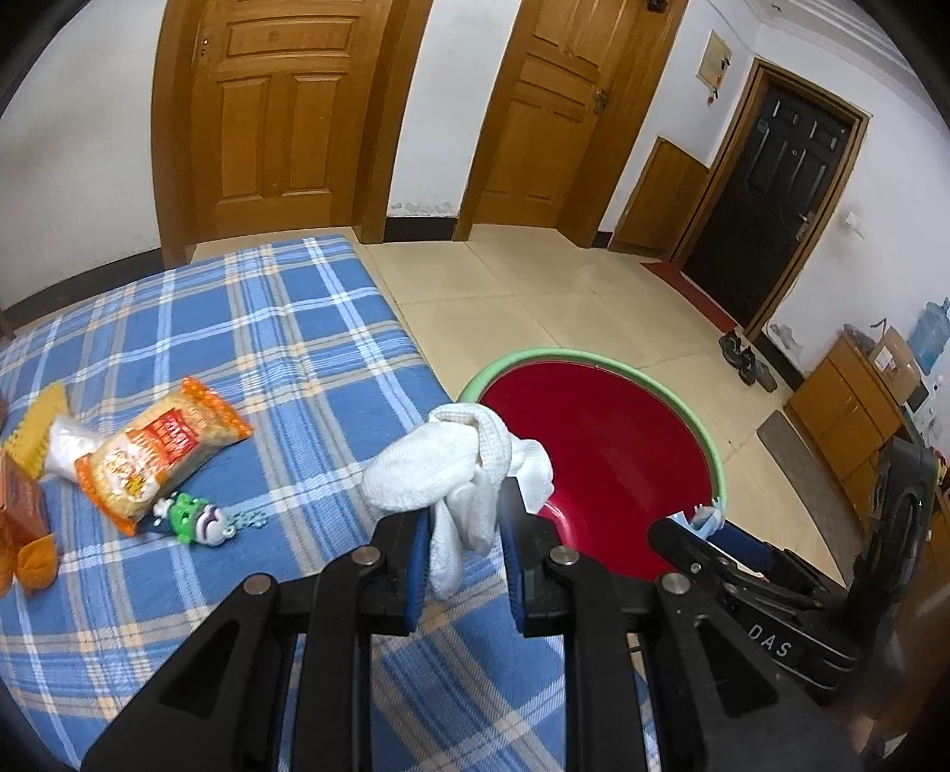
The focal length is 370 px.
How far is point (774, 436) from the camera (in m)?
1.306
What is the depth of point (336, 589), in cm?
6.3
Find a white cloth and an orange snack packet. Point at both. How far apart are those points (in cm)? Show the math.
White cloth: pixel (453, 462), depth ≈ 9.9 cm
Orange snack packet: pixel (189, 424), depth ≈ 14.7 cm
Offset in the image plane ≈ 14.0 cm
Depth offset = 14.7 - 9.9 = 4.8 cm
Total distance = √(offset in the image plane² + depth offset²) = √(14.0² + 4.8²) = 14.8 cm
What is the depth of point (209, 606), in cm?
11.5
